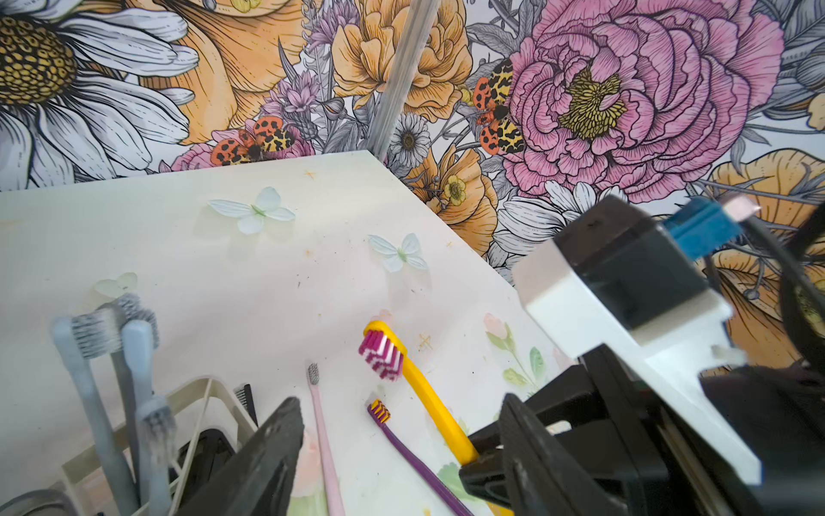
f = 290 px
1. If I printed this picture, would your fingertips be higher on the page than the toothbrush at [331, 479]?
yes
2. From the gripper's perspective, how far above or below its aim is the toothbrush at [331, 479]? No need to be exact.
21 cm down
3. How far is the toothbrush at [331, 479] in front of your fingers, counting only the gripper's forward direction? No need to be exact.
9 cm
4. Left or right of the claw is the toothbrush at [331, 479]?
left
